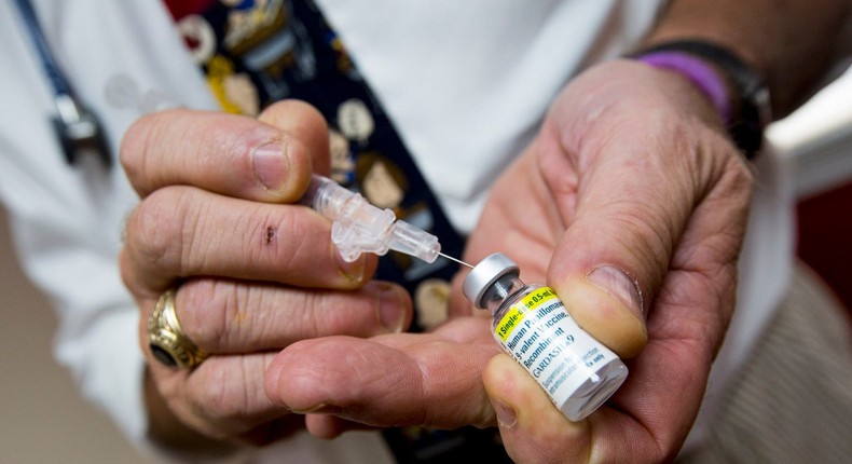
| true length of the glass vial @ (545, 337) | 1.5 in |
| the glass vial @ (545, 337) width (real) | 0.6 in |
| the gold ring vs the glass vial @ (545, 337) farther | the gold ring |
| length (the metal cap on vial @ (488, 276)) | 0.5 in |
